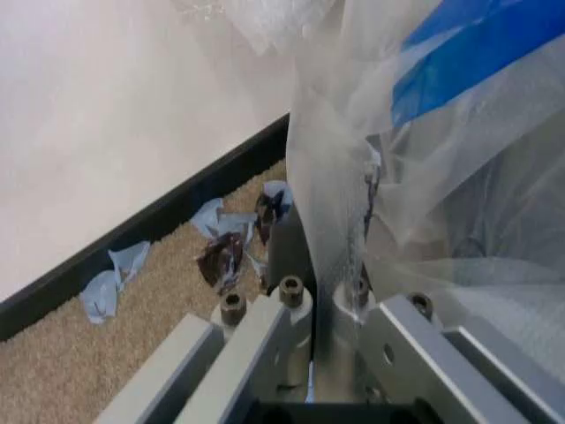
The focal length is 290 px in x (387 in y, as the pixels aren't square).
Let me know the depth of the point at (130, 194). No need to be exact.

353 mm

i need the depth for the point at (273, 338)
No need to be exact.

73 mm

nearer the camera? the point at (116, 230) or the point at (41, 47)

the point at (41, 47)

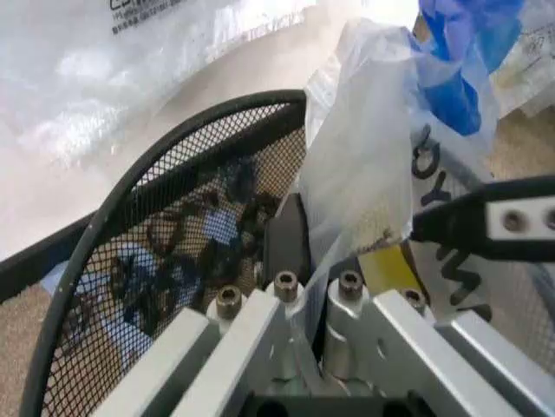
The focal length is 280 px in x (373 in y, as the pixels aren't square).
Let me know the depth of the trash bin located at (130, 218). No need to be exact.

438 mm

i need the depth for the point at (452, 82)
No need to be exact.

115 mm

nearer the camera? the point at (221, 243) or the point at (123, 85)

the point at (123, 85)

